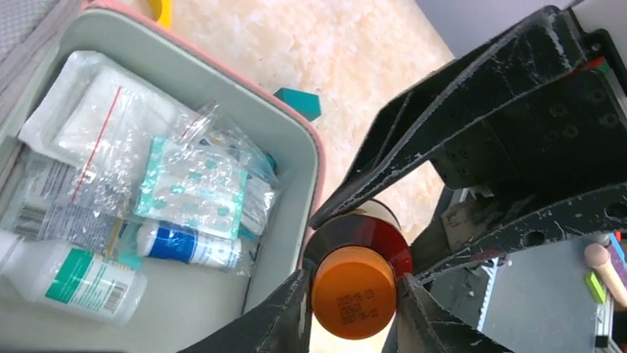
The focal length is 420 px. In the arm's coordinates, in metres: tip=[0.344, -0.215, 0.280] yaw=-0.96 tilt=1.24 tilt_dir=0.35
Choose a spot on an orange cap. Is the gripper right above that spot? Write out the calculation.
Orange cap: pixel (352, 297)
Where the gripper would land: (350, 284)
Offset right in the picture ≈ -0.007 m
Offset up in the picture ≈ -0.006 m
Picture right, in the arm's axes = (cos(yaw), sin(yaw)) = (cos(-0.96), sin(-0.96)) = (0.574, -0.819)
Picture up, in the arm's axes = (-sin(yaw), cos(yaw)) = (0.819, 0.574)
Move = offset right · picture right + offset up · picture up = -0.007 · (0.574, -0.819) + (-0.006) · (0.819, 0.574) = (-0.009, 0.002) m
Goal = tip + move = (0.344, -0.215) + (-0.009, 0.002) = (0.335, -0.213) m
Length of the move = √((-0.009)² + 0.002²) = 0.009 m
Lined up (within 0.02 m)? 0.009 < 0.02, so yes
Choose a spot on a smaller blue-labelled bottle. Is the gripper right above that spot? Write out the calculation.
Smaller blue-labelled bottle: pixel (189, 245)
Where the gripper would land: (350, 284)
Offset right in the picture ≈ 0.003 m
Offset up in the picture ≈ 0.060 m
Picture right, in the arm's axes = (cos(yaw), sin(yaw)) = (cos(-0.96), sin(-0.96)) = (0.574, -0.819)
Picture up, in the arm's axes = (-sin(yaw), cos(yaw)) = (0.819, 0.574)
Move = offset right · picture right + offset up · picture up = 0.003 · (0.574, -0.819) + 0.060 · (0.819, 0.574) = (0.051, 0.032) m
Goal = tip + move = (0.344, -0.215) + (0.051, 0.032) = (0.395, -0.183) m
Length of the move = √(0.051² + 0.032²) = 0.060 m
Lined up (within 0.02 m)? 0.060 ≥ 0.02, so no
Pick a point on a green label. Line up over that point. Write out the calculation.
Green label: pixel (58, 277)
Where the gripper would land: (350, 284)
Offset right in the picture ≈ -0.081 m
Offset up in the picture ≈ 0.022 m
Picture right, in the arm's axes = (cos(yaw), sin(yaw)) = (cos(-0.96), sin(-0.96)) = (0.574, -0.819)
Picture up, in the arm's axes = (-sin(yaw), cos(yaw)) = (0.819, 0.574)
Move = offset right · picture right + offset up · picture up = -0.081 · (0.574, -0.819) + 0.022 · (0.819, 0.574) = (-0.028, 0.079) m
Goal = tip + move = (0.344, -0.215) + (-0.028, 0.079) = (0.316, -0.136) m
Length of the move = √((-0.028)² + 0.079²) = 0.084 m
Lined up before the move (within 0.02 m)? 0.084 ≥ 0.02, so no
